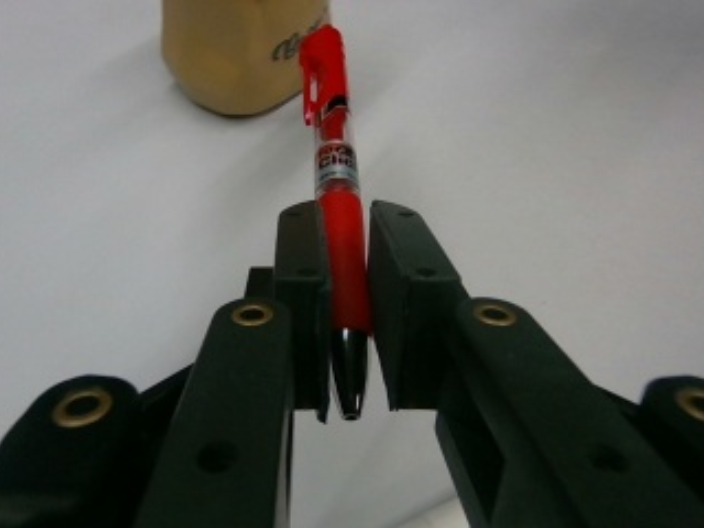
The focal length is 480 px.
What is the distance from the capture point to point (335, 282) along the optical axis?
96 mm

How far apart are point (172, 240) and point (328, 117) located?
0.09 metres

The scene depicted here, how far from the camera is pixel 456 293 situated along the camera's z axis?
8.2 centimetres

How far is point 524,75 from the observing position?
27.5 centimetres

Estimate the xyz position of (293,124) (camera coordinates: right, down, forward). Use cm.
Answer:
(-2.9, -6.9, 23.2)

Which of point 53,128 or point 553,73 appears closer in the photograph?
point 53,128

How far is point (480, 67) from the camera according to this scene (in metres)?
0.28

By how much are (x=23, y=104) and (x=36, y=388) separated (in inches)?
6.14

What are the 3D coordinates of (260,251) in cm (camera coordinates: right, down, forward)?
(-3.6, -0.5, 18.7)

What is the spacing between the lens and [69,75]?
0.784 ft

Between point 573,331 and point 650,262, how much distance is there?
0.05m

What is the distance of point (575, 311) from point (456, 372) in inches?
4.96

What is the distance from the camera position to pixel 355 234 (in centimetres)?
10.2

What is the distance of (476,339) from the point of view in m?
0.07

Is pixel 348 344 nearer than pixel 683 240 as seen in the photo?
Yes

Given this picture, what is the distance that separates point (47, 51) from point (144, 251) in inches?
6.27

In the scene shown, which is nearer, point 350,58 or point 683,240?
point 683,240

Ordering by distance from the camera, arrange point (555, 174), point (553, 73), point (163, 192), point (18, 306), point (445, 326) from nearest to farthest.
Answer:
point (445, 326)
point (18, 306)
point (163, 192)
point (555, 174)
point (553, 73)

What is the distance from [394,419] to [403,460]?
0.01m

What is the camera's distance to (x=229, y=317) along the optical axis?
7.3 centimetres

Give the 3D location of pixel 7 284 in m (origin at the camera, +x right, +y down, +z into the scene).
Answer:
(-0.128, 0.008, 0.166)

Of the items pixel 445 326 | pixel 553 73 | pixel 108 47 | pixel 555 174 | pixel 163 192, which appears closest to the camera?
pixel 445 326

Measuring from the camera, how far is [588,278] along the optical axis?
0.643ft
